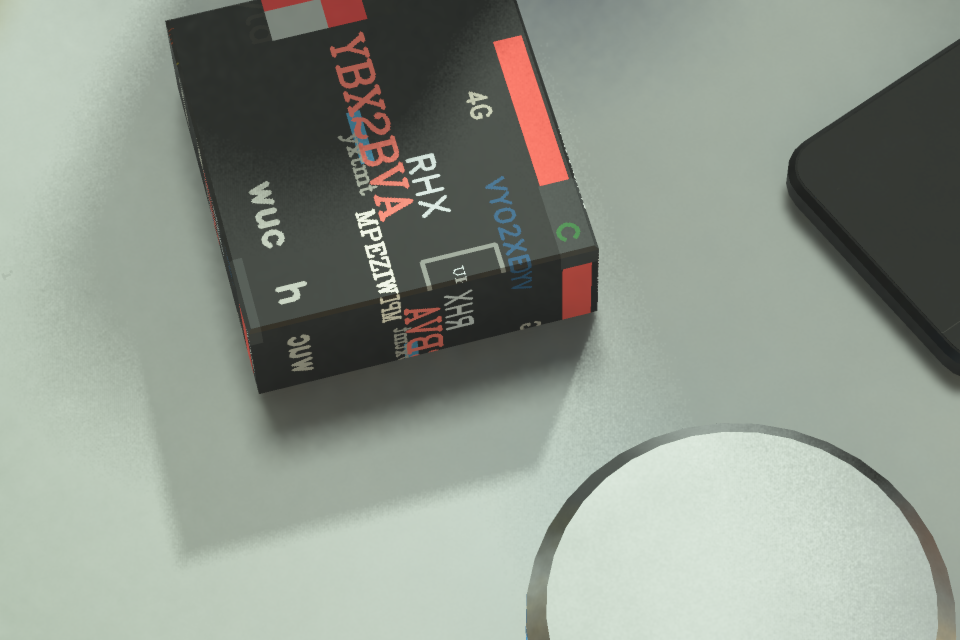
Operator: What's the camera depth reading for the spot at (x=811, y=468) (millimetres)? Return JSON.
Robot: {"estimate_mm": 630}
Operator: From the camera, how far is the box @ (x=380, y=178) (millimetres)? Return JSON.
Robot: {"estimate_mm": 672}
Operator: In this picture, how far from the camera is the spot at (x=158, y=143) (millimetres)? Return JSON.
Robot: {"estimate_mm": 711}
Operator: How far away from the viewer does the spot at (x=842, y=246) sit (millimetres)? Return JSON.
Robot: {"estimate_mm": 689}
Operator: Length of the straight line joining the box @ (x=380, y=178) and the spot at (x=818, y=222) (millimetres)? Return JSON.
Robot: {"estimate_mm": 99}
Operator: Estimate how far from the lens the spot at (x=796, y=455) is. Give it in millimetres. Return JSON.
Robot: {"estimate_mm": 632}
